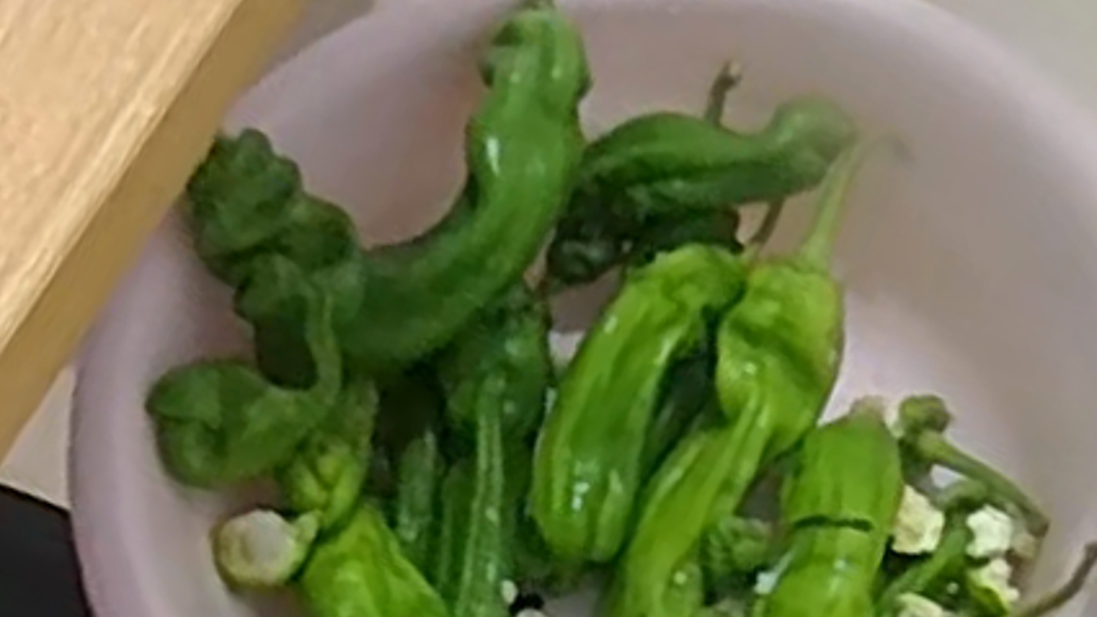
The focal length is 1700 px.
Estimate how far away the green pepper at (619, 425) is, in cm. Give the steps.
Endpoints: (700, 244), (552, 558)
Real span ≈ 11.8 cm
Span in the image = √((700 − 552)² + (558 − 244)²) = 347 px
Depth = focal length × real span ÷ span in the image = 1700 × 11.8 ÷ 347 = 57.8 cm
